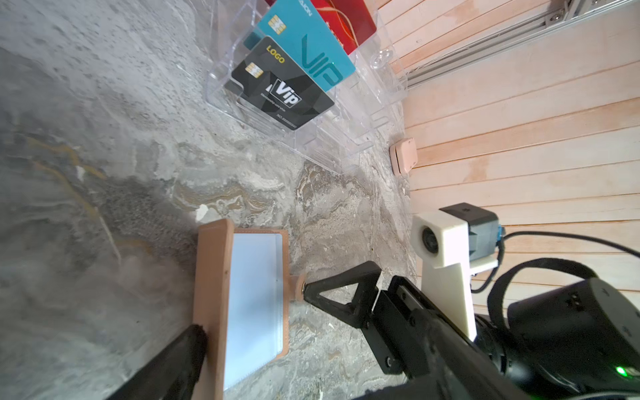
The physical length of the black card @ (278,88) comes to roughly 7.8 centimeters.
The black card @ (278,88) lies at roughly 18.3 centimeters from the camera.
